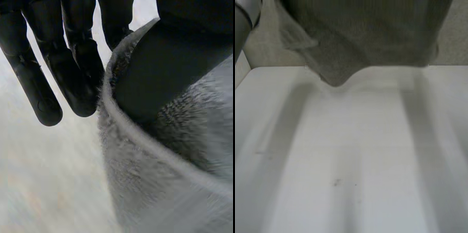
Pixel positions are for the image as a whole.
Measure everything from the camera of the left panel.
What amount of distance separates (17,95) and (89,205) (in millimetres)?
375

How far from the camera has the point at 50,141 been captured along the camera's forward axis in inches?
22.32

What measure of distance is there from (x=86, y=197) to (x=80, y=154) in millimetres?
117

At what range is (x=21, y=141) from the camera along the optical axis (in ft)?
1.820

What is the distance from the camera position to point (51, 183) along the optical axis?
53.5 centimetres

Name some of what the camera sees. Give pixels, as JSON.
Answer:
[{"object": "towel", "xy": [175, 190]}]

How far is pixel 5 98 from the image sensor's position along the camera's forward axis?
0.583m

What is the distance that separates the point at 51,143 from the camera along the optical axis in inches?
22.30

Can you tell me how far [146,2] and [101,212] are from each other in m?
0.741

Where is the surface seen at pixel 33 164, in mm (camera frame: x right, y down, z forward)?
(-225, 130, 542)

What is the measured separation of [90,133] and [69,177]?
0.134 m

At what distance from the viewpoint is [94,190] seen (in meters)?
0.550

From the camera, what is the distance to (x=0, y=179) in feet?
1.690

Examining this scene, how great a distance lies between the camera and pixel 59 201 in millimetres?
525

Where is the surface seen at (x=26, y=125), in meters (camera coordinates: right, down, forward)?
(-0.258, 0.025, 0.569)
